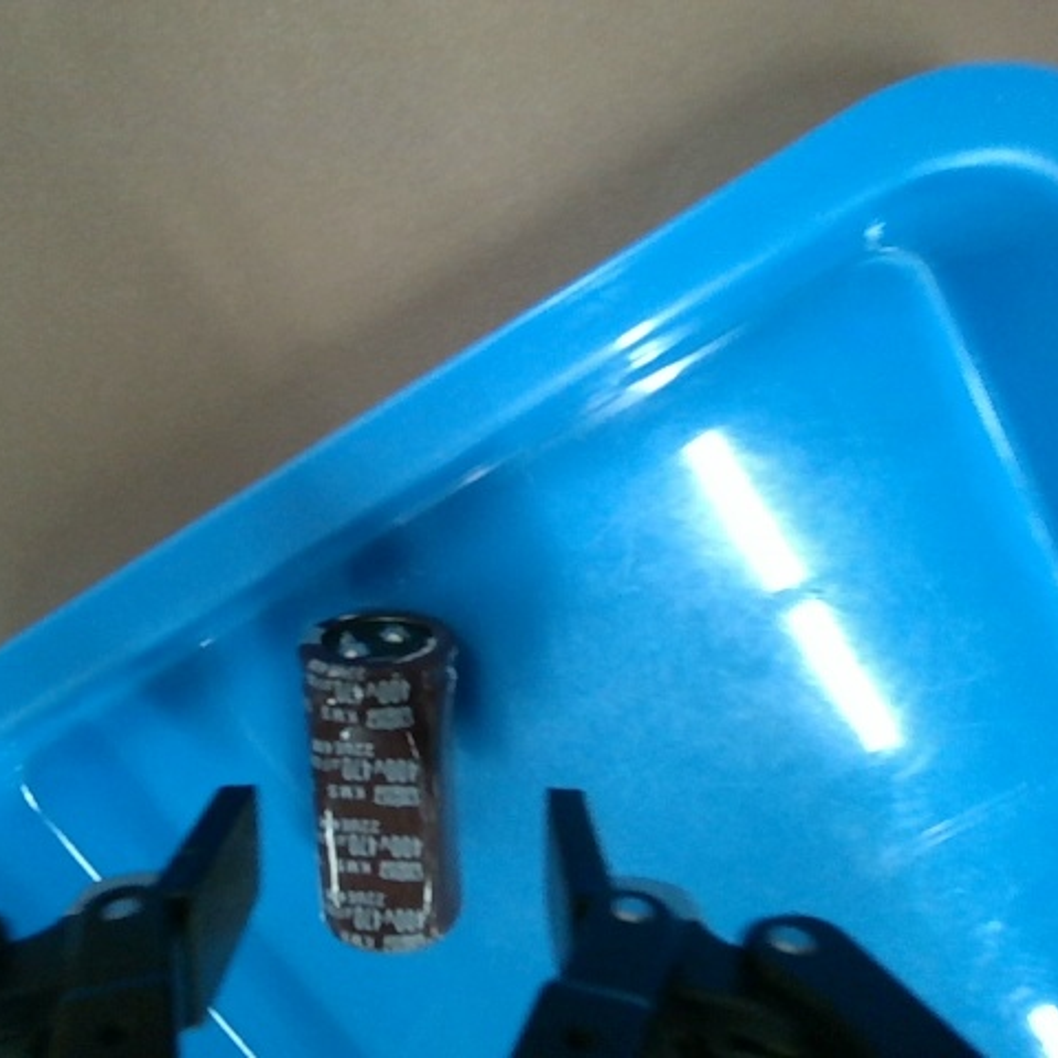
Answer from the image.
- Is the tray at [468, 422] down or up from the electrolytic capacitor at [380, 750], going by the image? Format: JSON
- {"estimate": "up"}
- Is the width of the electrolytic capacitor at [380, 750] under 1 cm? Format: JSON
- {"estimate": false}
